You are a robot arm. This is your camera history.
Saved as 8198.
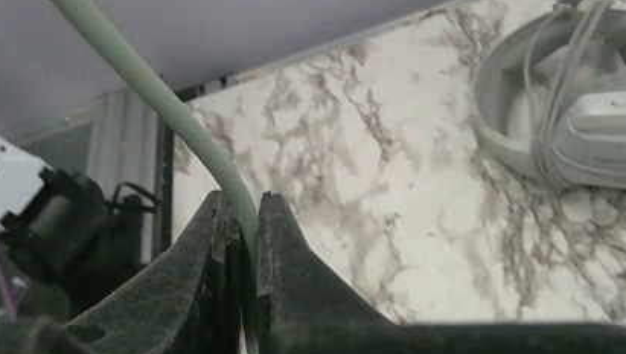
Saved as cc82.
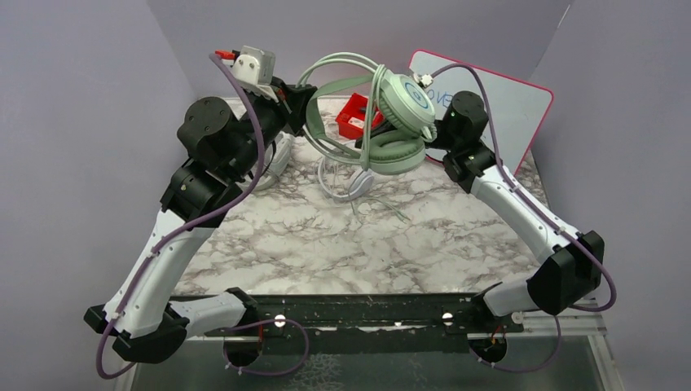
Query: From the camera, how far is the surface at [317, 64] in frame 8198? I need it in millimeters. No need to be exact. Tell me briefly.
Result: Approximately 753 mm.
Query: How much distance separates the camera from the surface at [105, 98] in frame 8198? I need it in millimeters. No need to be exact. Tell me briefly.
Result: Looks like 838 mm.
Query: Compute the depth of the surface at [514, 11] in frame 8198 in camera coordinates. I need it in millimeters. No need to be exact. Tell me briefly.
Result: Around 702 mm.
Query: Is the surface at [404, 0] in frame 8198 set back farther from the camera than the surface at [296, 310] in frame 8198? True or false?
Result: true
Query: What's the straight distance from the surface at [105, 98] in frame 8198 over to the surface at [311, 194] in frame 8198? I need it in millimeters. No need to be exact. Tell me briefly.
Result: approx 353 mm
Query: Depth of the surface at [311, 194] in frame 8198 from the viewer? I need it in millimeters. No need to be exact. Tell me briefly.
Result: 640 mm, roughly.
